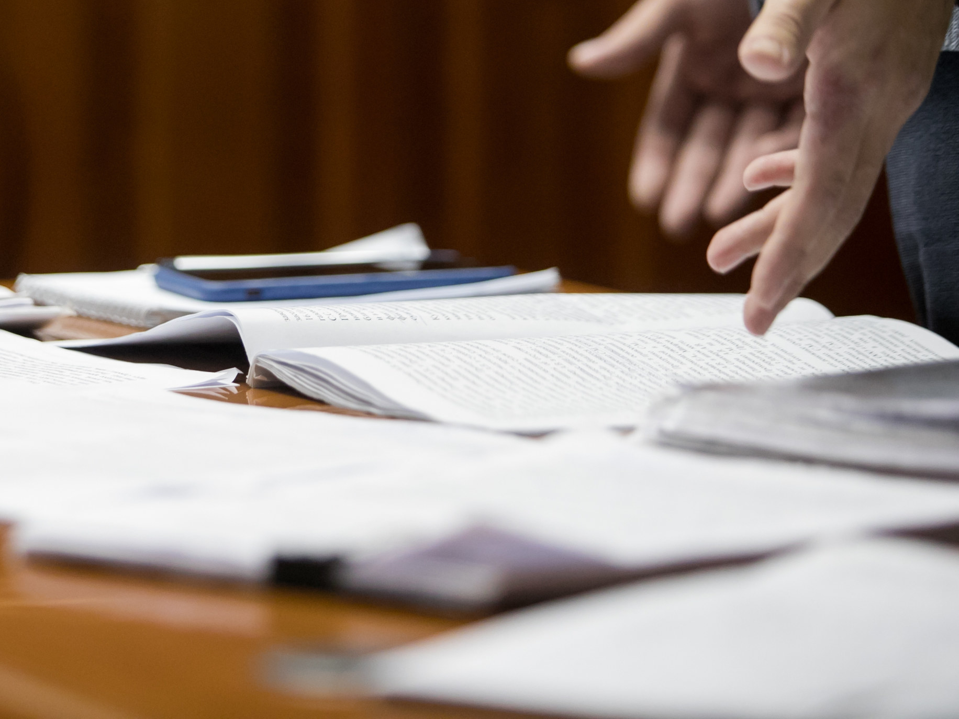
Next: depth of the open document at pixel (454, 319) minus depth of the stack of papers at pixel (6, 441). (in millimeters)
by 192 mm
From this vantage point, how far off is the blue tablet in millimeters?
The depth is 981 mm.
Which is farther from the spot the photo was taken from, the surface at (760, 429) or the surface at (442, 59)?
I'd go with the surface at (442, 59).
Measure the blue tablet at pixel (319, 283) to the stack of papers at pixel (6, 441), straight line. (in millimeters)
307 mm
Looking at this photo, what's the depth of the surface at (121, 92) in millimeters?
I'd estimate 1671 mm.
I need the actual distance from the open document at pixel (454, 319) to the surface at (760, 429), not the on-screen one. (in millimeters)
Just about 221 mm.
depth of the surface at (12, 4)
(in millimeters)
I'd say 1655 mm.
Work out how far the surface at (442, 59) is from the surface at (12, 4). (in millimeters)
About 320 mm.
